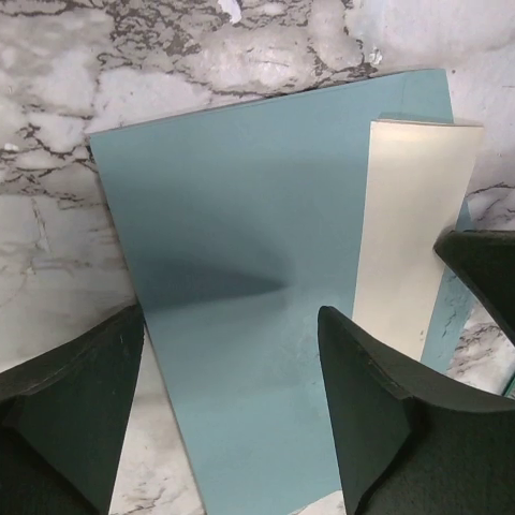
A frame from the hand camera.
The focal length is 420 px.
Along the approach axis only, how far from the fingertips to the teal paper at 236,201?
3.1 centimeters from the fingertips.

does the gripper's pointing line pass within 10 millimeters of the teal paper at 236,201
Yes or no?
no

